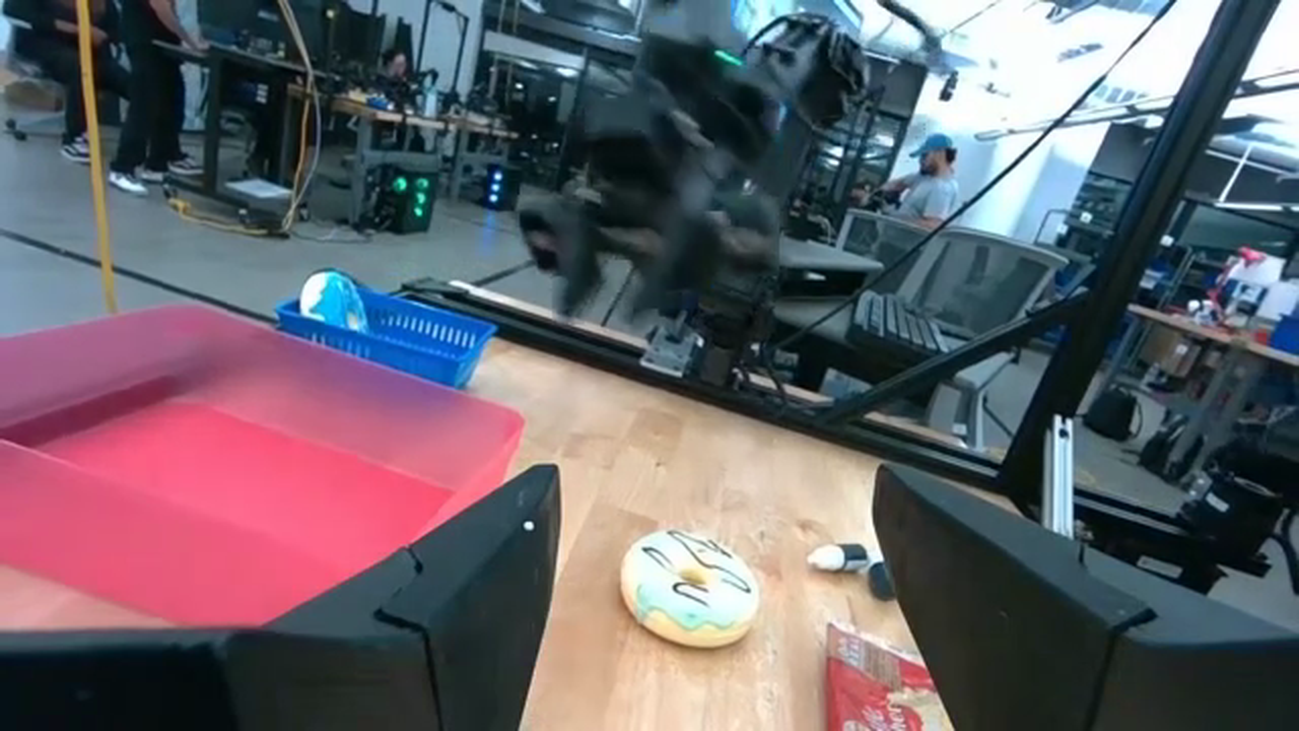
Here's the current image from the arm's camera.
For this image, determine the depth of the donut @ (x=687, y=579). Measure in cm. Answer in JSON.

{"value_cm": 37.5}

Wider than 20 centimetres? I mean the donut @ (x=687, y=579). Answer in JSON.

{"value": false}

